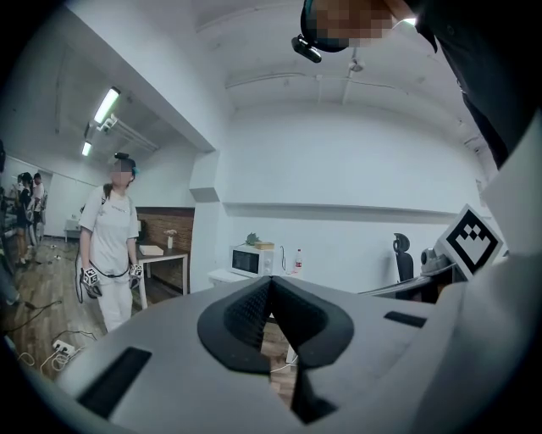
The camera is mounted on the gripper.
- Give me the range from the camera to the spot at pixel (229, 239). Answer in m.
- 1.64 meters from the camera.
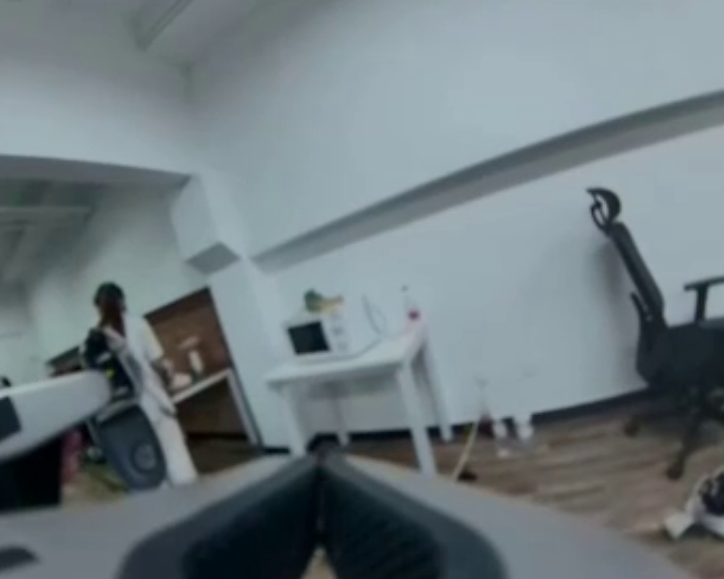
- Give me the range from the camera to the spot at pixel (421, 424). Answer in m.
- 1.40 meters from the camera.
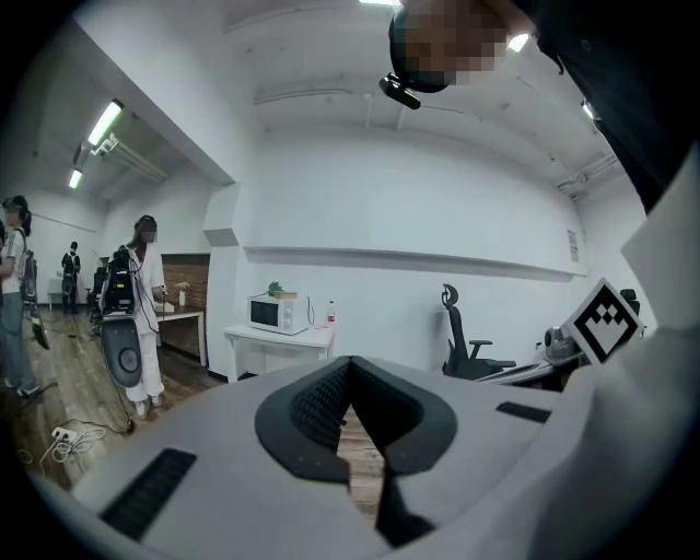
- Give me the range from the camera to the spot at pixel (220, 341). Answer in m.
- 1.46 meters from the camera.
